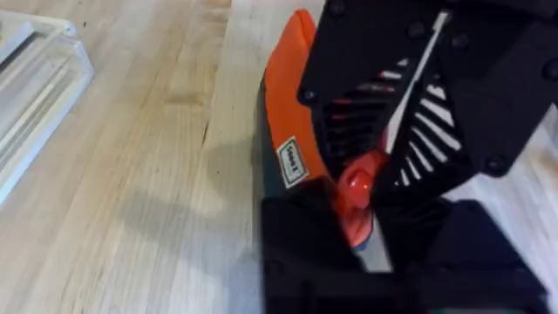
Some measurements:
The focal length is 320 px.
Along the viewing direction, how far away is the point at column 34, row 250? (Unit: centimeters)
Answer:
The point at column 34, row 250 sits about 22.7 centimetres away.
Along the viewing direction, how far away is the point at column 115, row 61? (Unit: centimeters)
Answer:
The point at column 115, row 61 sits about 33.1 centimetres away.
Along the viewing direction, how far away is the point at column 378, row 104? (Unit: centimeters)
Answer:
The point at column 378, row 104 sits about 14.8 centimetres away.
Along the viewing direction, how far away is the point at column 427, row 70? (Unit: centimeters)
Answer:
The point at column 427, row 70 sits about 13.0 centimetres away.
